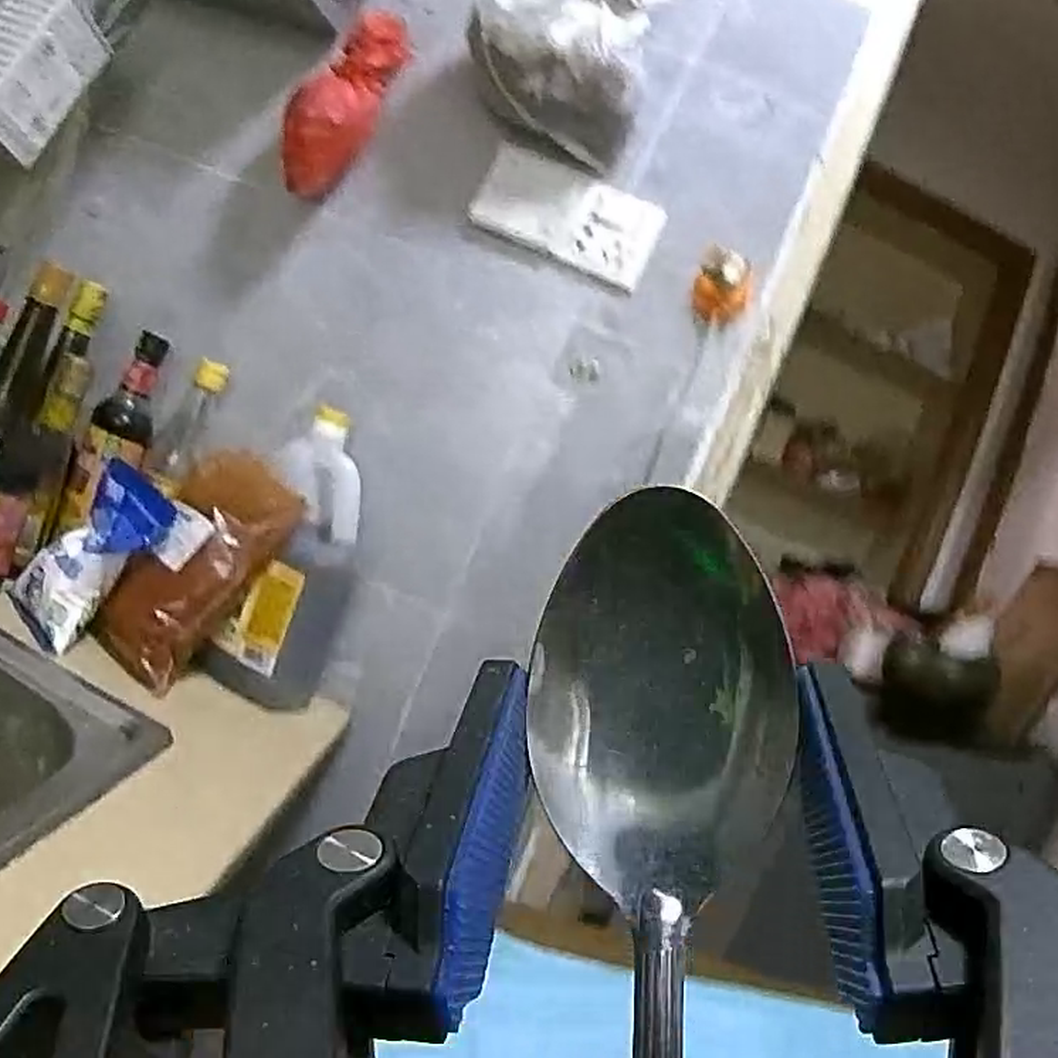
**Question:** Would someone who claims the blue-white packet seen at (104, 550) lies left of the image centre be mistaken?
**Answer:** no

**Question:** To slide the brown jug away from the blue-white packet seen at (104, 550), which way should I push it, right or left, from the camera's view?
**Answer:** right

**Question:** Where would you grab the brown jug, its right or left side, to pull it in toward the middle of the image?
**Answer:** right

